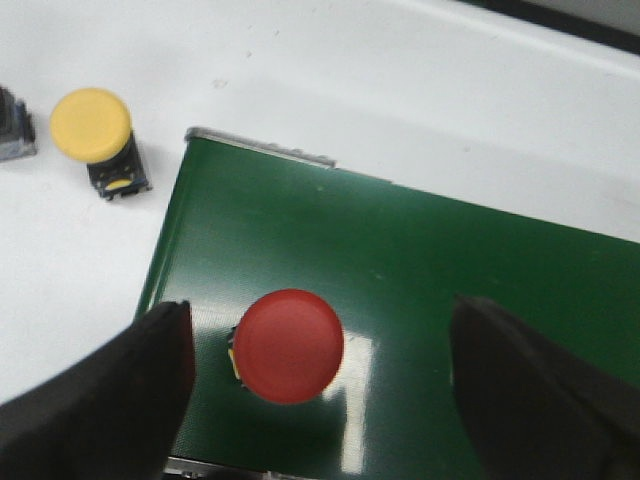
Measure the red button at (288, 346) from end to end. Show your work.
Physical size ≈ 3.3 cm
Edges: (288, 289), (288, 403)
Size in the image = 403 - 289 = 114 px
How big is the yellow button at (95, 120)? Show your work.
Physical size ≈ 3.8 cm
Edges: (63, 152), (118, 98)
Size in the image = sqrt((118 - 63)^2 + (152 - 98)^2) = 77 px
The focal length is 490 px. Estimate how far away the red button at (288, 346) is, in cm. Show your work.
Depth = focal length * physical size / size in the image = 490 * 3.3 / 114 = 14.2 cm
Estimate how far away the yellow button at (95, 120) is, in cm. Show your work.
Depth = focal length * physical size / size in the image = 490 * 3.8 / 77 = 24.2 cm
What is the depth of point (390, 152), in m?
0.345
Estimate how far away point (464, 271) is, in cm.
26.0
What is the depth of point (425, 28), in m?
0.374
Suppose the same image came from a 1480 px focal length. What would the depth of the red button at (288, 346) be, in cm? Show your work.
Depth = focal length * physical size / size in the image = 1480 * 3.3 / 114 = 42.8 cm
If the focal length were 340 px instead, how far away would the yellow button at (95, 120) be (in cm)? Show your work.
Depth = focal length * physical size / size in the image = 340 * 3.8 / 77 = 16.8 cm
